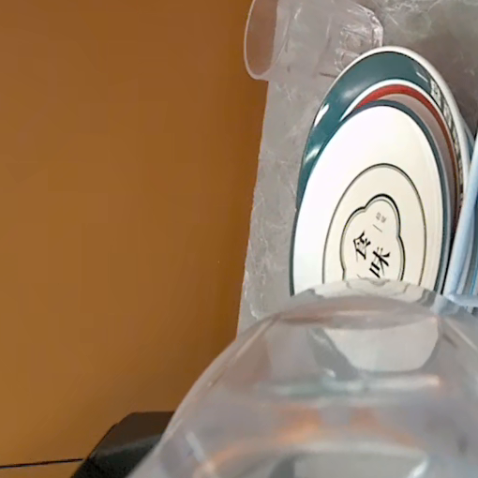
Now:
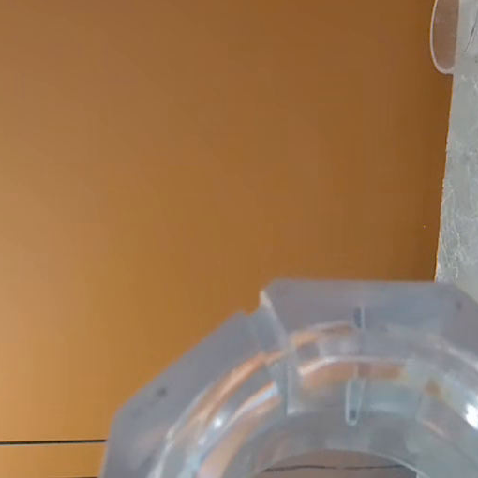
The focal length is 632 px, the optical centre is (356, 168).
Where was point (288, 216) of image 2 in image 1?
[86, 221]
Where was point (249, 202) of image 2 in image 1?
[41, 205]
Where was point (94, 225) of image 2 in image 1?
out of view
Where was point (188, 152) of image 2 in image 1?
out of view
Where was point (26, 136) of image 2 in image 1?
out of view
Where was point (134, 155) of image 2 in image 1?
out of view
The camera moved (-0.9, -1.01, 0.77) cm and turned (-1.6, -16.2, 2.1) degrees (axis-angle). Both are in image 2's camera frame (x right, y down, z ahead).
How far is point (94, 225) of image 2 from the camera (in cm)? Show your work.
In image 1: out of view, so can't triangulate
Depth ≈ 63.5 cm
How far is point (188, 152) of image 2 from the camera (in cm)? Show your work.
In image 1: out of view, so can't triangulate
Depth ≈ 66.1 cm
